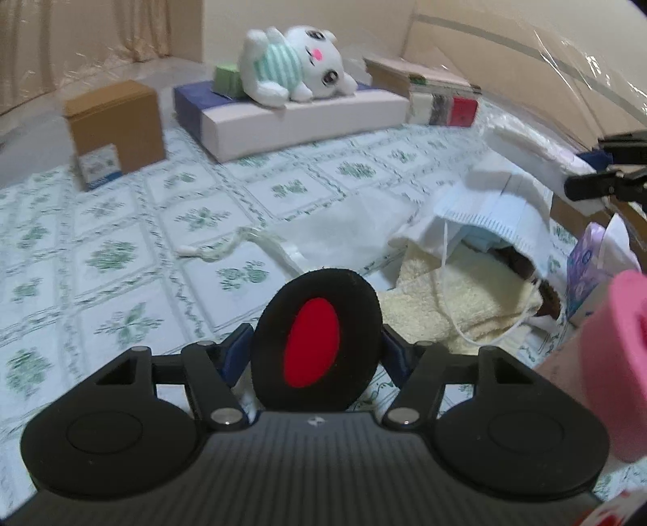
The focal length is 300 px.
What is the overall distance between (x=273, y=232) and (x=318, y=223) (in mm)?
45

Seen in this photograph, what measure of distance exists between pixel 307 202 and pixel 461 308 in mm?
191

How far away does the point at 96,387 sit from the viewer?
6.0 cm

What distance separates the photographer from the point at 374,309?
12.8cm

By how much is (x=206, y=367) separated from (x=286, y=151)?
1.162 feet

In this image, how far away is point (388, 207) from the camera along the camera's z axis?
319 mm

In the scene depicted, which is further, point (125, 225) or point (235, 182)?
point (235, 182)

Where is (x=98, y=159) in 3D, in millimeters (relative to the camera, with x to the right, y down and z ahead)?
(-266, -118, 286)

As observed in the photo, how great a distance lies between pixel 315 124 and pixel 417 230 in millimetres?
263

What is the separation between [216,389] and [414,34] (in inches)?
78.73

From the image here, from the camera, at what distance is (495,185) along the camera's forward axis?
197mm

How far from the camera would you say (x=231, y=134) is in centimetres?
34.1

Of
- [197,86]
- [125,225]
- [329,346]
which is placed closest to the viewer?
[329,346]

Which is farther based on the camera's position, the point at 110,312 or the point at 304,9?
the point at 304,9

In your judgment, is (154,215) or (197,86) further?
(197,86)

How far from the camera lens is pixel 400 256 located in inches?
10.38

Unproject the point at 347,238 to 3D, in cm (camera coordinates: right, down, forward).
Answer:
(2.9, -1.6, 27.6)

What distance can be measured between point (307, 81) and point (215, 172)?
0.602ft

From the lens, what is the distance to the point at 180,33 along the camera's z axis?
1079mm

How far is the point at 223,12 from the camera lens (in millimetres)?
854

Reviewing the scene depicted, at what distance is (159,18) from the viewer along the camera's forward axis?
1115 mm

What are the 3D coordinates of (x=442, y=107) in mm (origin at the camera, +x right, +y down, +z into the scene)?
(271, -317, 549)

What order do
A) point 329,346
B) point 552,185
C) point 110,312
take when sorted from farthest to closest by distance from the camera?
point 110,312 → point 552,185 → point 329,346
